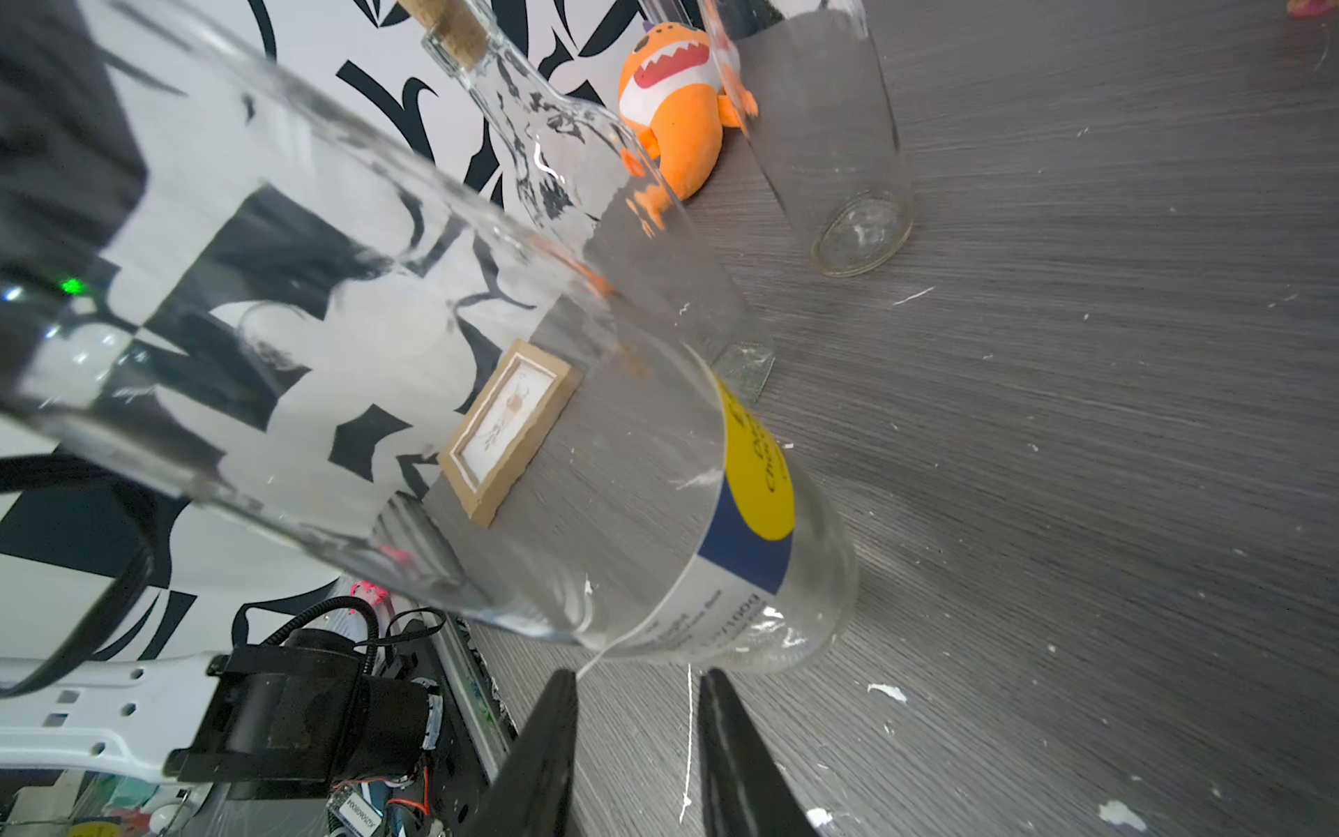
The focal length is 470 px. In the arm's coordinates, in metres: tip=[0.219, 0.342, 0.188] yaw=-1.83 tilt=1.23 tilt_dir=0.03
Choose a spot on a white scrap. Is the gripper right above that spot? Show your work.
White scrap: pixel (1113, 812)
Going straight down, the gripper lands at: (890, 758)
Gap right in the image ≈ 0.067 m
Gap up in the image ≈ -0.016 m
Image right, in the arm's axes = (cos(yaw), sin(yaw)) = (cos(-1.83), sin(-1.83)) = (-0.256, -0.967)
Image up, in the arm's axes = (-sin(yaw), cos(yaw)) = (0.967, -0.256)
Move = gap right · image right + gap up · image up = 0.067 · (-0.256, -0.967) + (-0.016) · (0.967, -0.256) = (-0.033, -0.061) m
Target = tip + move = (0.219, 0.342) + (-0.033, -0.061) = (0.186, 0.281) m
Length of the move = √((-0.033)² + (-0.061)²) = 0.069 m
Lined up (within 0.02 m)? 0.069 ≥ 0.02, so no
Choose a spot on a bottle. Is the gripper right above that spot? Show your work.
Bottle: pixel (593, 190)
Going straight down, the gripper lands at: (890, 758)
Gap right in the image ≈ -0.024 m
Gap up in the image ≈ 0.195 m
Image right, in the arm's axes = (cos(yaw), sin(yaw)) = (cos(-1.83), sin(-1.83)) = (-0.256, -0.967)
Image up, in the arm's axes = (-sin(yaw), cos(yaw)) = (0.967, -0.256)
Move = gap right · image right + gap up · image up = -0.024 · (-0.256, -0.967) + 0.195 · (0.967, -0.256) = (0.195, -0.027) m
Target = tip + move = (0.219, 0.342) + (0.195, -0.027) = (0.414, 0.315) m
Length of the move = √(0.195² + (-0.027)²) = 0.197 m
Lined up (within 0.02 m)? 0.197 ≥ 0.02, so no
